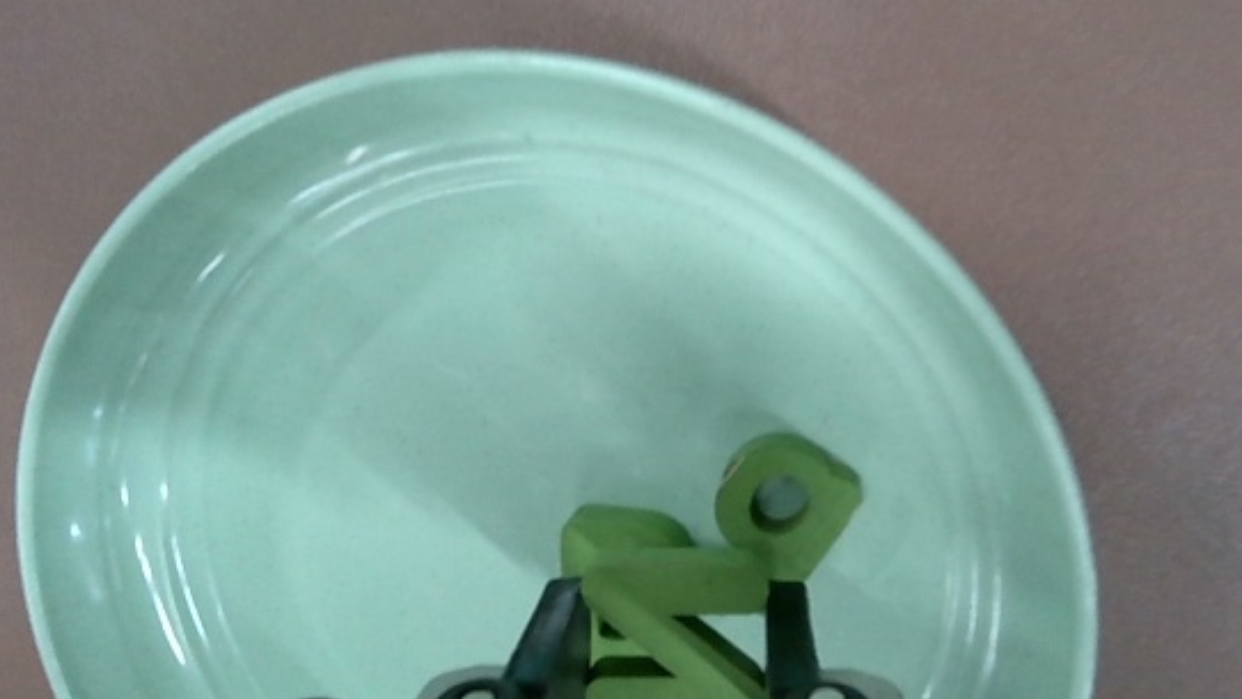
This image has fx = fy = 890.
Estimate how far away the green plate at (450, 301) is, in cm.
15.8
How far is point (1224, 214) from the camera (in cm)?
15.6
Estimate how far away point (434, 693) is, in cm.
12.8
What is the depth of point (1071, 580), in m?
0.147
